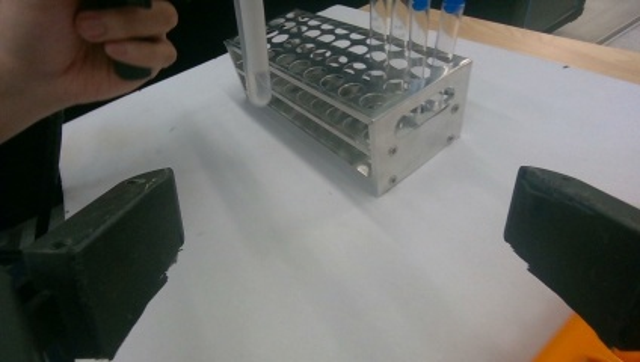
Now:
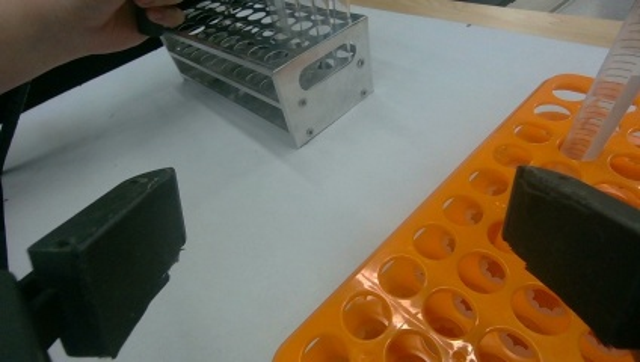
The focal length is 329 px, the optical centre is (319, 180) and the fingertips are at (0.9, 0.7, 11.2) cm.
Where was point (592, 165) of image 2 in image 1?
out of view
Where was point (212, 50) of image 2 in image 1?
[294, 81]
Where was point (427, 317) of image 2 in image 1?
out of view
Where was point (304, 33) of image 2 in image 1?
[400, 74]
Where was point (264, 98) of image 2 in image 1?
[350, 141]
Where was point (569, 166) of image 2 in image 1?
out of view
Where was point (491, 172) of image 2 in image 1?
out of view
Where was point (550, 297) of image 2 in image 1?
out of view
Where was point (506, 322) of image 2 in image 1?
out of view
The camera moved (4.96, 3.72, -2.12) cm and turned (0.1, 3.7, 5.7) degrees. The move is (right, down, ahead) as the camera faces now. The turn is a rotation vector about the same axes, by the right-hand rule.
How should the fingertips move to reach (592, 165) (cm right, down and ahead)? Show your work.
Match in image 1: out of view, so can't triangulate
Estimated depth ≈ 15.5 cm
Right of the camera = (x − centre x) × depth ÷ focal length = (592 − 319) × 15.5 ÷ 329 = 12.9 cm
Down from the camera = (y − centre y) × depth ÷ focal length = (165 − 180) × 15.5 ÷ 329 = -0.7 cm
From the fingertips = (right, down, depth) − fingertips = (12.9, -0.7, 15.5) − (0.9, 0.7, 11.2) = (12.0, -1.4, 4.3) cm
Would the fingertips close on that exact spot? no
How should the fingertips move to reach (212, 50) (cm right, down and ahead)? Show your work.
Match in image 1: (294, 81)
Lens distortion: small
Corrected for the turn = (294, 81) rotated by (-0.1, -3.7, -5.7) degrees = (263, 85)
Parallax in x = 263 − 212 = 51 px
Pixels from centre = 263 − 319 = -56 px
Depth = (focal length × move right − pixels from centre × move ahead) ÷ parallax = (329 × 4.96 − (-56) × (-2.12)) ÷ 51 = (1631.84 − 118.72) ÷ 51 = 1513.12 ÷ 51 = 29.7 cm
Right of the camera = (x − centre x) × depth ÷ focal length = (212 − 319) × 29.7 ÷ 329 = -9.7 cm
Down from the camera = (y − centre y) × depth ÷ focal length = (50 − 180) × 29.7 ÷ 329 = -11.7 cm
From the fingertips = (right, down, depth) − fingertips = (-9.7, -11.7, 29.7) − (0.9, 0.7, 11.2) = (-10.6, -12.4, 18.5) cm
Would the fingertips close on that exact spot? no
